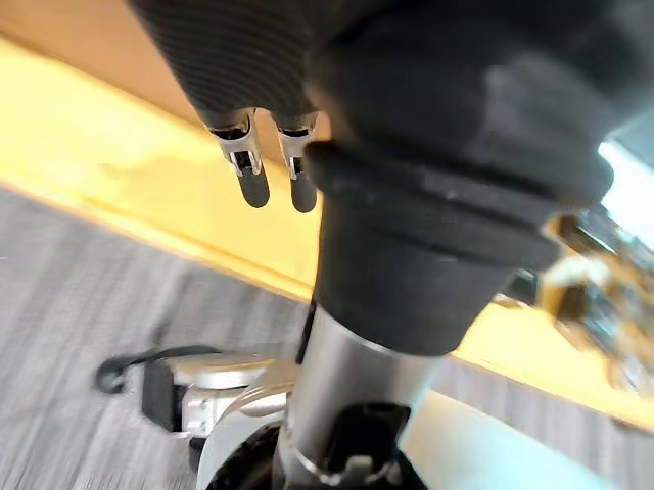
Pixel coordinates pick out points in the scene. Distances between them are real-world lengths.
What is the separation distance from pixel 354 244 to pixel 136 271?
50.9 cm

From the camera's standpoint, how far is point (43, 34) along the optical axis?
29.3 cm

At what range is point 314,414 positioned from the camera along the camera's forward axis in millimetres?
68

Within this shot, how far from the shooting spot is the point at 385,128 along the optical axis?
0.157ft

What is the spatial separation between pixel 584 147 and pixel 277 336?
52.6 centimetres

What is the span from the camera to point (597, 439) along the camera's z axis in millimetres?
851

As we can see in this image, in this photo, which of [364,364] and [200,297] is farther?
[200,297]

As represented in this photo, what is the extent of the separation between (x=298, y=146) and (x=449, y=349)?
4.19 inches

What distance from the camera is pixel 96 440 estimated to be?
1.345ft

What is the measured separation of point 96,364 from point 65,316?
0.078 meters

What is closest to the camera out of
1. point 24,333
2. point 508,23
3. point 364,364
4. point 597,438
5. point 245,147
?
point 508,23

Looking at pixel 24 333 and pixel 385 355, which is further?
pixel 24 333

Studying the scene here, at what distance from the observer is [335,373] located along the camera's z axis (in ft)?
0.206

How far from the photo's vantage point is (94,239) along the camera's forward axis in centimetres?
44.7

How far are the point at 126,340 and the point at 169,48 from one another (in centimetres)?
48.7

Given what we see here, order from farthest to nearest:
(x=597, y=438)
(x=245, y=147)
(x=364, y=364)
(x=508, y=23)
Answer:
(x=597, y=438)
(x=245, y=147)
(x=364, y=364)
(x=508, y=23)

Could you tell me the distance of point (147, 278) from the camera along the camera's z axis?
46.5 cm

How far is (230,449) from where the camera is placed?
4.84 inches

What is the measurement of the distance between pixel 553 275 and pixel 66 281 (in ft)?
2.573

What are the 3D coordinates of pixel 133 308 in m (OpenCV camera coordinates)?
(-0.299, 0.079, 0.451)

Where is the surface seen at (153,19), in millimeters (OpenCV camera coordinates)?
(-37, -48, 62)

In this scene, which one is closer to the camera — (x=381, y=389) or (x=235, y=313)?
(x=381, y=389)

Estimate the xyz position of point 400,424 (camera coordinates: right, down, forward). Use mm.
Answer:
(14, 36, 66)
